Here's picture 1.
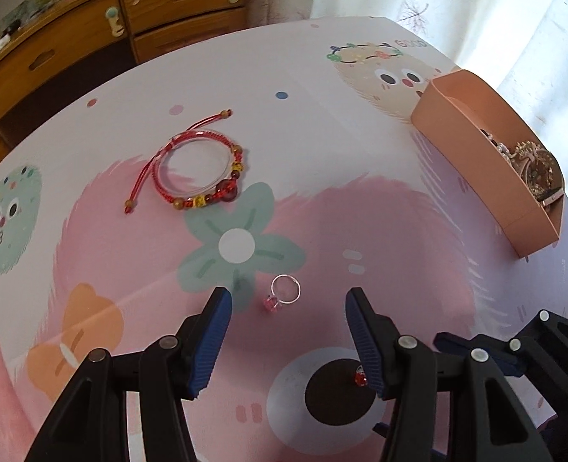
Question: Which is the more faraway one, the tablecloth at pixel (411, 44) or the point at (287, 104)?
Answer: tablecloth at pixel (411, 44)

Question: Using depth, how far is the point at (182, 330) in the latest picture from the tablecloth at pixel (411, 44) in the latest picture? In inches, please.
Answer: 18

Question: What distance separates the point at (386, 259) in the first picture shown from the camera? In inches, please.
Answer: 6

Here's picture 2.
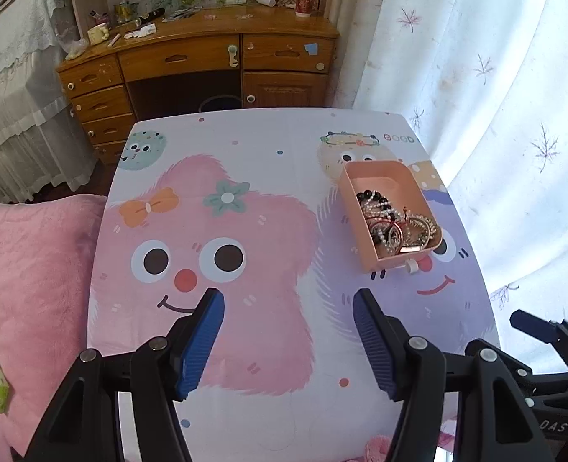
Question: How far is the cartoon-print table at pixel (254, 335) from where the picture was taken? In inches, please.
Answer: 12

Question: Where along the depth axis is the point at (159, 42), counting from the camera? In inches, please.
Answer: 26

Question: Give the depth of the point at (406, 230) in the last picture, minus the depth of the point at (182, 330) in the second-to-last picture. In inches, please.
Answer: 11

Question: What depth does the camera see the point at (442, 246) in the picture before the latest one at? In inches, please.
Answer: 6

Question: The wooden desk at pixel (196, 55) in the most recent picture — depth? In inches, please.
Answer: 30

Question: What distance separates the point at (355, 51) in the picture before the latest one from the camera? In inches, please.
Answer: 10

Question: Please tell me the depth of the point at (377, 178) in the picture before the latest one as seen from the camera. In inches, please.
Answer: 7

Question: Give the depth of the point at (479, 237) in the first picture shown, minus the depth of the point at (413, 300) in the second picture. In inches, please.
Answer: -7

